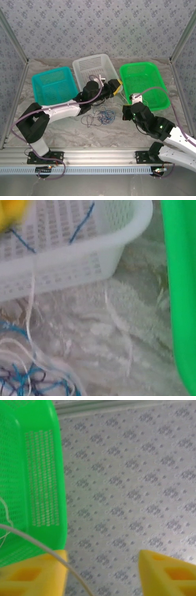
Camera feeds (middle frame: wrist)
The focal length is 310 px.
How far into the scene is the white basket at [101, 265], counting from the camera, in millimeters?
307 mm
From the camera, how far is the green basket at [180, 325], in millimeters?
212 mm
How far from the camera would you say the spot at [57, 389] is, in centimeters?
29.8 cm
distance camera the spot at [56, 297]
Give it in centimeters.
35.3 cm
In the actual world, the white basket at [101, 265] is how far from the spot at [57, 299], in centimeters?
7.5 cm
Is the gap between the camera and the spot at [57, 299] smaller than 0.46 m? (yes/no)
yes
